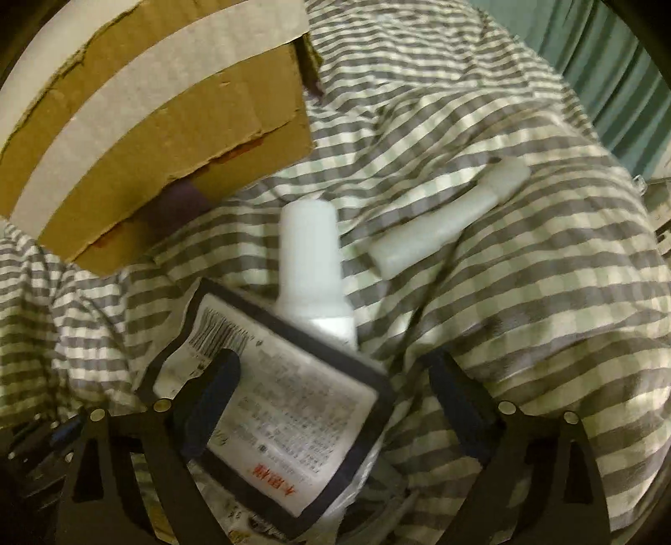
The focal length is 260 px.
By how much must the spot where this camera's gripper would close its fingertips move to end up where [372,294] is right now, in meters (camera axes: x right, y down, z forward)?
(0.018, -0.030, 0.005)

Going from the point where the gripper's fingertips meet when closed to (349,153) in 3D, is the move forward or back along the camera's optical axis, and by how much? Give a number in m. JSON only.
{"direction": "forward", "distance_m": 0.047}

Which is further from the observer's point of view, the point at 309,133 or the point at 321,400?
the point at 309,133

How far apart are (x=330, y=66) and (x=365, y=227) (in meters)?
0.183

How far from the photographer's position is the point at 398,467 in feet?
0.353

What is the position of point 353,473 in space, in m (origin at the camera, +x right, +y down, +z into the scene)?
(0.007, 0.075, 0.082)

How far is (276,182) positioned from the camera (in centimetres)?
16.9

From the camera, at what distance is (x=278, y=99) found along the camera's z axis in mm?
105

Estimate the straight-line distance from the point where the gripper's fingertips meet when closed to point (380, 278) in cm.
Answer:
4.5

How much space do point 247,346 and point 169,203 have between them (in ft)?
0.338

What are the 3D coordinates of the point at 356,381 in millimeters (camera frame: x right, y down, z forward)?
(8, 38, 94)

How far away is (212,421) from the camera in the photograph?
75 millimetres

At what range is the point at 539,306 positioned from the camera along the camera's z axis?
0.240ft

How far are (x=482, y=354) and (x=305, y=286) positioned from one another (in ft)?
0.266

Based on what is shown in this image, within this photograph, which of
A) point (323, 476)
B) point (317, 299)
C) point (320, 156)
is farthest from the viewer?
point (320, 156)

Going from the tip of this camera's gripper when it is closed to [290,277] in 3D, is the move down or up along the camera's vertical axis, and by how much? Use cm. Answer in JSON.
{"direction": "up", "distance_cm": 3.9}

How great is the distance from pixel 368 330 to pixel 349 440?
5.7 centimetres

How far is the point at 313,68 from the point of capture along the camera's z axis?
0.340 feet

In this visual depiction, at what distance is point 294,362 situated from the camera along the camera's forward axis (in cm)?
9.9

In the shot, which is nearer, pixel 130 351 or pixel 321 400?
pixel 321 400

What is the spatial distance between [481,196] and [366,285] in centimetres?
8.7

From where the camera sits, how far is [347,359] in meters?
0.098

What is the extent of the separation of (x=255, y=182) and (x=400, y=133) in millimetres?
110

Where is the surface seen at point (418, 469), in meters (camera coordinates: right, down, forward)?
(0.038, 0.085, 0.091)

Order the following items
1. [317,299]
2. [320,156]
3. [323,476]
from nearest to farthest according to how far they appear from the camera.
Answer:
1. [323,476]
2. [317,299]
3. [320,156]

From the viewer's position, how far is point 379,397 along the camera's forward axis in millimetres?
92

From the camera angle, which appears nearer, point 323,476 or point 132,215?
point 323,476
